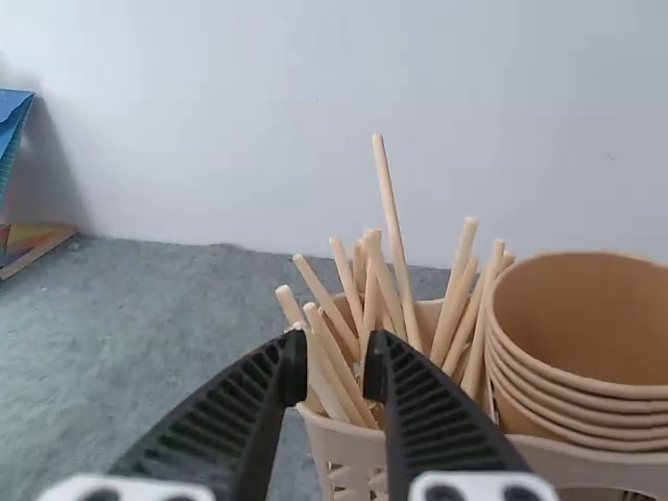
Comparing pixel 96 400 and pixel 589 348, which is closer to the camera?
pixel 589 348

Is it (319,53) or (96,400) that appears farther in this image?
(319,53)

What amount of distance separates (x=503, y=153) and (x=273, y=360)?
0.38 meters

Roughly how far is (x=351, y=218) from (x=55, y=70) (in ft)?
1.19

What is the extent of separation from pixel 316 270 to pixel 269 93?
18.6 cm

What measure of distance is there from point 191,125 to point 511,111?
32.8 cm

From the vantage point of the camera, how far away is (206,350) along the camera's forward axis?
41.1cm

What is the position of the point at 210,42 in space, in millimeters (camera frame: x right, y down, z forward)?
(-129, -202, 457)

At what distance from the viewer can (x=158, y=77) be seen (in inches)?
19.33

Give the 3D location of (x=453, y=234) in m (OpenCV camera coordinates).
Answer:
(0.116, -0.018, 0.500)

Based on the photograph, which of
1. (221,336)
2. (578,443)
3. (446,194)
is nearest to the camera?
(578,443)

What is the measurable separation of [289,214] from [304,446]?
28.3cm

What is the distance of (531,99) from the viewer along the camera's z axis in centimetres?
40.9

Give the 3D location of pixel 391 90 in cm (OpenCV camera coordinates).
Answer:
(4.4, -14.9, 43.6)

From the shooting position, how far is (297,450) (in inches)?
12.77

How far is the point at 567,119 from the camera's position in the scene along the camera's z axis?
0.41m

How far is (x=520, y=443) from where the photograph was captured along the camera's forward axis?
6.02 inches

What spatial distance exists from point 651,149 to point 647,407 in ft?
1.12

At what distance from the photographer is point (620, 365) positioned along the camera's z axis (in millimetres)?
197

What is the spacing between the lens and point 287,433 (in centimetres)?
33.5

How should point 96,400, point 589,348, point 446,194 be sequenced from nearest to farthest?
point 589,348, point 96,400, point 446,194

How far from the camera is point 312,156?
0.49m

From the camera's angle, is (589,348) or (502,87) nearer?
(589,348)
